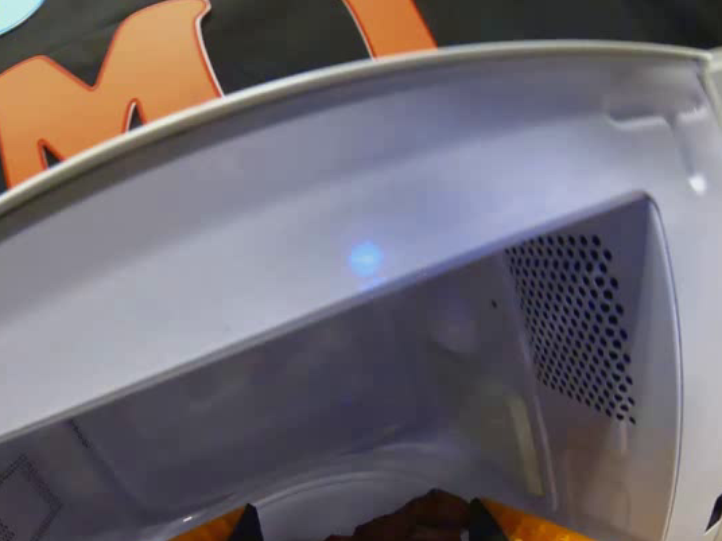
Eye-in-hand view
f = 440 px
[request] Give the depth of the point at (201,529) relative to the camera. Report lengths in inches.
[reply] 4.3 inches.
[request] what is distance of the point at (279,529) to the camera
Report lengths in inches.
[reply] 8.7 inches.
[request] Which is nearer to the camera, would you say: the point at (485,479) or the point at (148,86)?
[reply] The point at (485,479).
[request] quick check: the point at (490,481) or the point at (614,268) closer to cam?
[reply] The point at (614,268).
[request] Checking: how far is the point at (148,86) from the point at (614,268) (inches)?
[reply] 21.8 inches.
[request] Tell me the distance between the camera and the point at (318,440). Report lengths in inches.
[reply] 11.4 inches.
